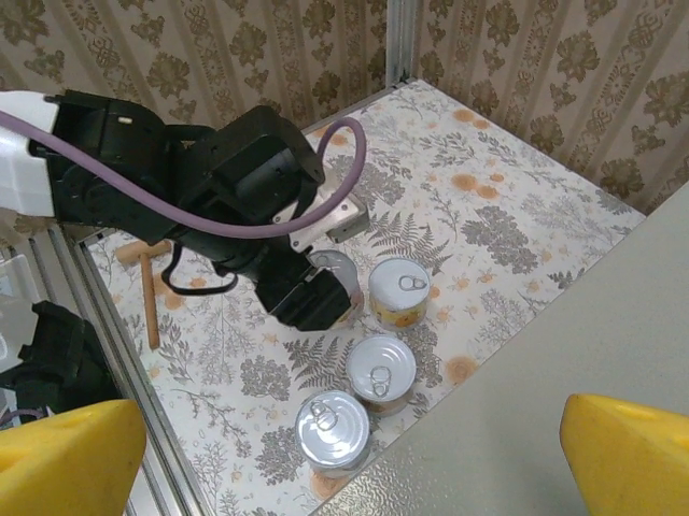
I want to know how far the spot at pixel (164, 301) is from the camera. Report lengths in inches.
Around 23.1 in
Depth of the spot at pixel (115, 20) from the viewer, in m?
Around 0.558 m
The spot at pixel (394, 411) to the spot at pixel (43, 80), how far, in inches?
Around 24.3 in
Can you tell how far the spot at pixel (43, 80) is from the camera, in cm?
Around 55.1 cm
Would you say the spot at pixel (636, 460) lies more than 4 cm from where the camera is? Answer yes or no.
Yes
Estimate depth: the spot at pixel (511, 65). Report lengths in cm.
Around 70.8 cm
